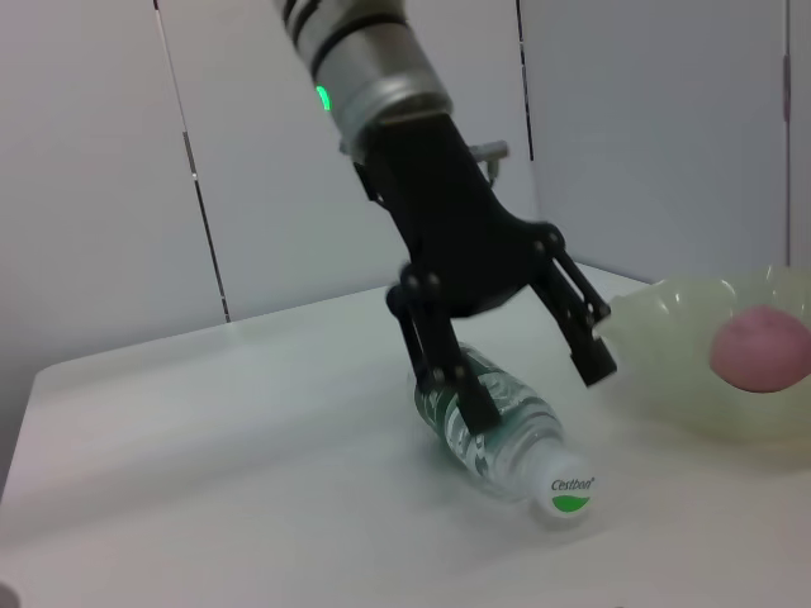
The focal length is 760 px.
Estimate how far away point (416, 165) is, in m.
0.356
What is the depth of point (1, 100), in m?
0.727
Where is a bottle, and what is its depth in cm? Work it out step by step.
Pixel: (520, 459)
Edges: (473, 472), (542, 400)
Apparent size = sqrt((542 - 473)^2 + (472 - 400)^2) = 100 px
Actual size ≈ 5.6 cm
Depth = focal length * actual size / apparent size = 760 * 5.6 / 100 = 42.6 cm
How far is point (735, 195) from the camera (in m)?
0.650
